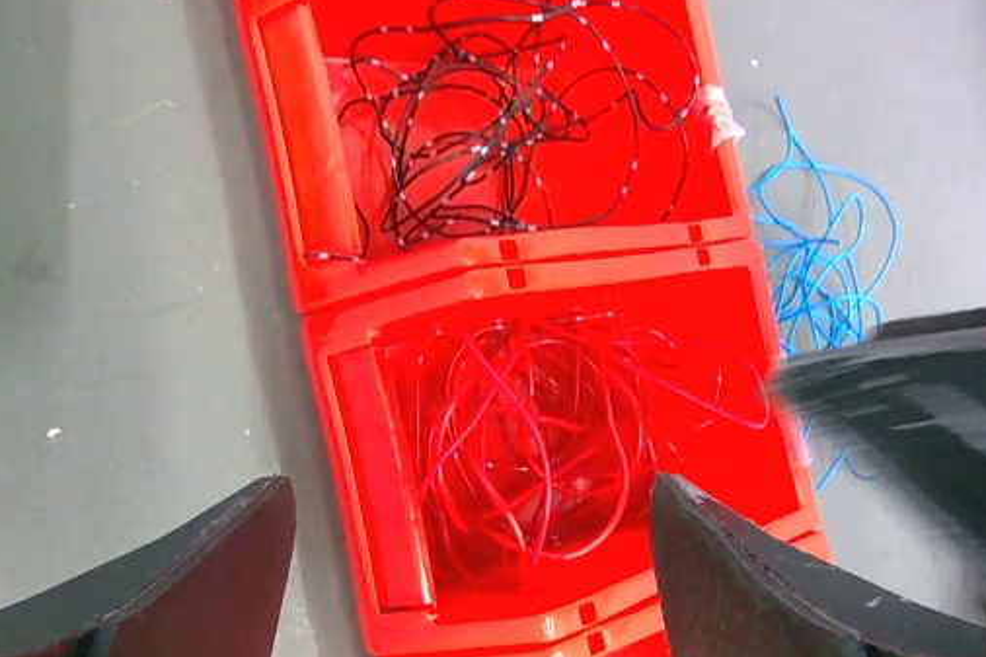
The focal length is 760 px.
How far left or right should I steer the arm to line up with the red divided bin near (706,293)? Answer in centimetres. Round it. 10 right
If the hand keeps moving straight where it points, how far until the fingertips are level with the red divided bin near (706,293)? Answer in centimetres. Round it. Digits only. 15
